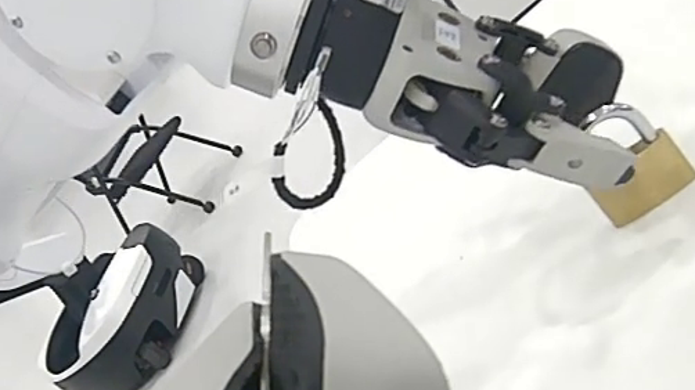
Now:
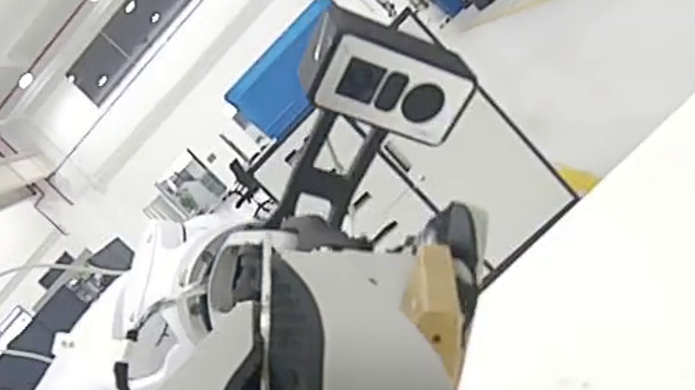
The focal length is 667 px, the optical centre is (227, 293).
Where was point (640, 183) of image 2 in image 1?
out of view
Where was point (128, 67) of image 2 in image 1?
out of view
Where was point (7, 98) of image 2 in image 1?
out of view
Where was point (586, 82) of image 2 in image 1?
out of view
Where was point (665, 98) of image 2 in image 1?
out of view
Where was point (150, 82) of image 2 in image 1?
out of view
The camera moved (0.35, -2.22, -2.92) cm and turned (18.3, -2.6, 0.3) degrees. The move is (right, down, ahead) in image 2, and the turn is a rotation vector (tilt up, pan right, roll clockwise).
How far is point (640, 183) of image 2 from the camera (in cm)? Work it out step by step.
Same point in image 1: out of view, so can't triangulate
Depth ≈ 53.9 cm
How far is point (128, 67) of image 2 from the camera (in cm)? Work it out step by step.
Same point in image 1: out of view, so can't triangulate
Depth ≈ 612.3 cm
